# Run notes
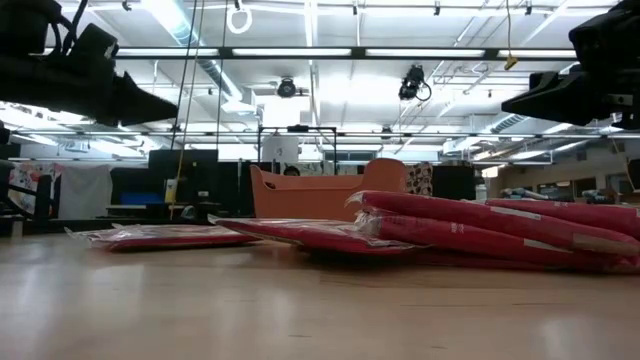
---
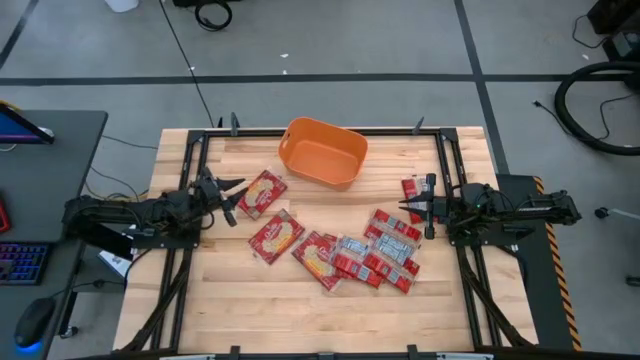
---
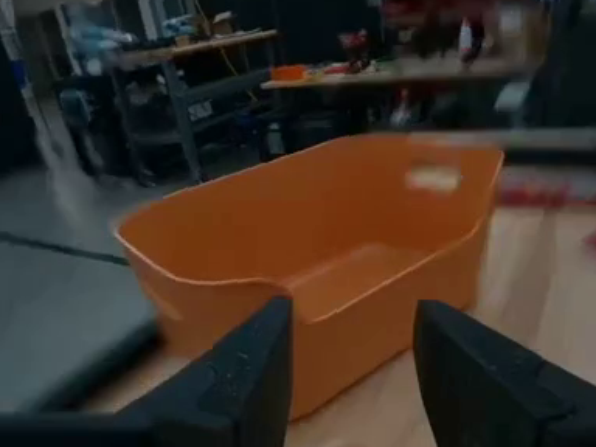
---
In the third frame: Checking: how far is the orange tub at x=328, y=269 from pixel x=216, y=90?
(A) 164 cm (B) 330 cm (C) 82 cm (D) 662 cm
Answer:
(B)
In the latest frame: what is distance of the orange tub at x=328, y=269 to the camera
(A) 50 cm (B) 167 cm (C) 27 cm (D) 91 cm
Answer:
(A)
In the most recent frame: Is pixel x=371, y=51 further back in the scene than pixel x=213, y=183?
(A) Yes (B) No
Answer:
(A)
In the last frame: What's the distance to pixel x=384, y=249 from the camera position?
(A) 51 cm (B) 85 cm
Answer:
(A)
